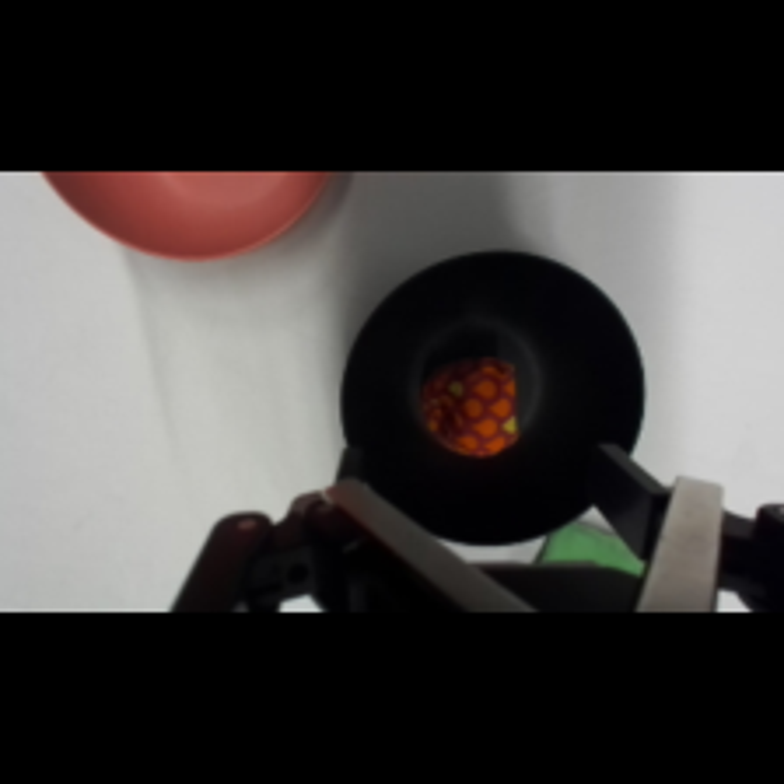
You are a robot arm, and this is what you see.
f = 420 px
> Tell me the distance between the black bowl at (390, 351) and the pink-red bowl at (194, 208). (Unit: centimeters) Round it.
About 16 centimeters
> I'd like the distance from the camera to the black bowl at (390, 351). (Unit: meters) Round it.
About 0.28 meters
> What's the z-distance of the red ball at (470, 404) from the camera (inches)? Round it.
About 11 inches
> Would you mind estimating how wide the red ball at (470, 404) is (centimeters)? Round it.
About 6 centimeters
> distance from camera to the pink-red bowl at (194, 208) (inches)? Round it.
About 11 inches
